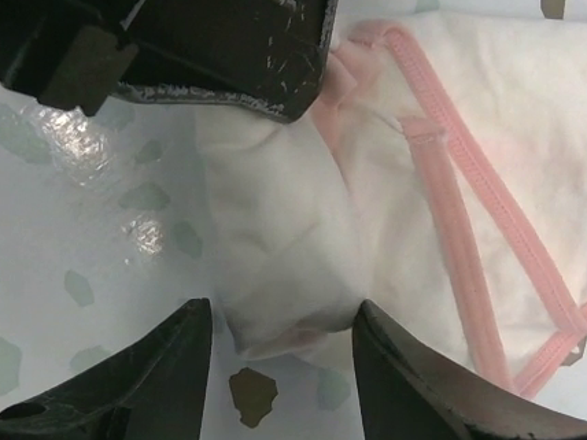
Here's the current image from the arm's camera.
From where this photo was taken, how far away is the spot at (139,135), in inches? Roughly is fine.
Approx. 6 inches
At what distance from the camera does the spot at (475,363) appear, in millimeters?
Approx. 160 millimeters
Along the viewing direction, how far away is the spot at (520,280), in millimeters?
Approx. 161 millimeters
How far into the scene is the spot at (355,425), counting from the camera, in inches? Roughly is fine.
Approx. 7 inches
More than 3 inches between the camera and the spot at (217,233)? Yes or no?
Yes
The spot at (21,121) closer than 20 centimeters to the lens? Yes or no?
Yes
